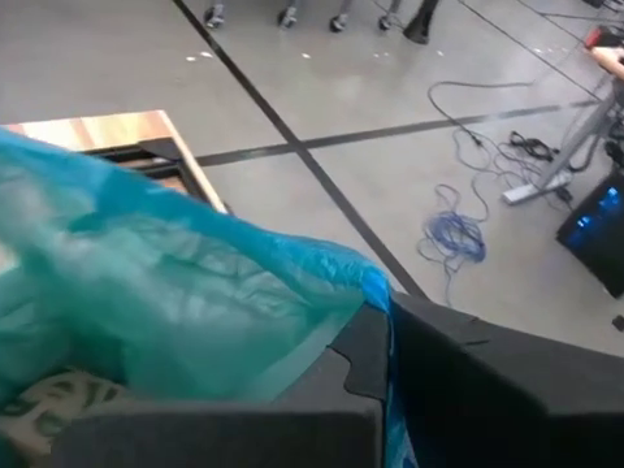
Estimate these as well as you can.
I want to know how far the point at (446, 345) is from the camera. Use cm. It's about 7.0 cm away.
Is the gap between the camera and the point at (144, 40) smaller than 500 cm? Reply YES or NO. YES
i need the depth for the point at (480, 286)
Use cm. Estimated at 185.0 cm.
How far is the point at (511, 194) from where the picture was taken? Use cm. Looks like 238.1 cm.
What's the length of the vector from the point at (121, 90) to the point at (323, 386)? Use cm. My estimate is 240.0 cm.
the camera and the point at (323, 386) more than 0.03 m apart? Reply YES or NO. YES
